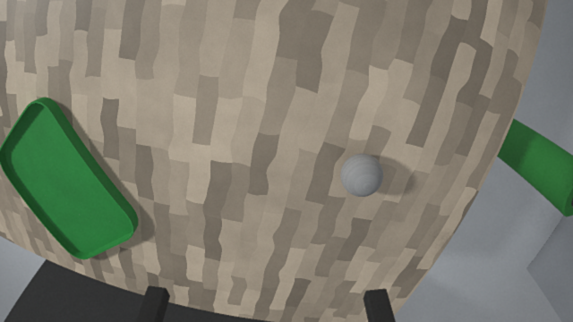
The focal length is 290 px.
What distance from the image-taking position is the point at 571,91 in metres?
0.84

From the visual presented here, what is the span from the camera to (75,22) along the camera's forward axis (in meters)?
0.20

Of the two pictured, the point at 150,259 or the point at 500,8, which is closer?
the point at 500,8

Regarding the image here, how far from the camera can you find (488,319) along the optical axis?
1656 mm

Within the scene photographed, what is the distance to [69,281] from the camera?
532 millimetres

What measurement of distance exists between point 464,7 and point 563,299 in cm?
195.4

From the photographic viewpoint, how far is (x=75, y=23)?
202 millimetres

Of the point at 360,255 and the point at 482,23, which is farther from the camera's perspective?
the point at 360,255

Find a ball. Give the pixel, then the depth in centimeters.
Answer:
[362,174], 23.7 centimeters

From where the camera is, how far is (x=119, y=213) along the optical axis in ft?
0.98

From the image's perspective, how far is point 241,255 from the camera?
329mm

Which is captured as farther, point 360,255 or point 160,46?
point 360,255

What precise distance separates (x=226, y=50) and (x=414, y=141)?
19.5 centimetres

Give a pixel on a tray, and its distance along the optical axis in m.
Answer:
(64, 182), 0.280 m

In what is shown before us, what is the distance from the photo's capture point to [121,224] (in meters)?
0.31

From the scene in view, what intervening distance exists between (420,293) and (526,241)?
75.0cm

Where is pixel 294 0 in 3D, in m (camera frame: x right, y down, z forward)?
(0.006, -0.129, 0.206)

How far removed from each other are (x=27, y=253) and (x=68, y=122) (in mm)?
1960

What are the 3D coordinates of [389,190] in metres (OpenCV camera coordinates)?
(0.109, 0.031, 0.288)
